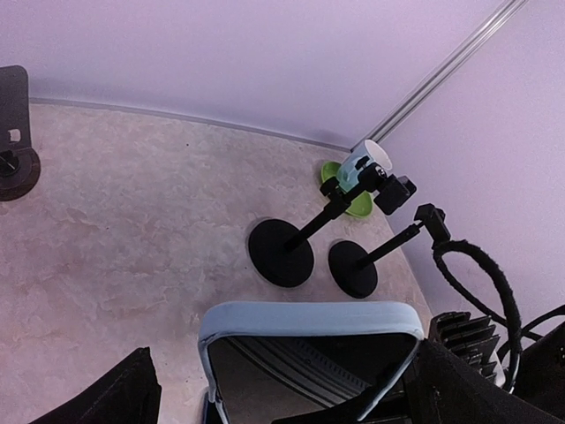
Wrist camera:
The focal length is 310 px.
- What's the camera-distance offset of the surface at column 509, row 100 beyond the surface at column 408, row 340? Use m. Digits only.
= 0.467
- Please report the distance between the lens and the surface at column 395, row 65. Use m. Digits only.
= 0.628
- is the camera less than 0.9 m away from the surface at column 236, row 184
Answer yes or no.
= Yes
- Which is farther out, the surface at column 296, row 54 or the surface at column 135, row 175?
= surface at column 296, row 54
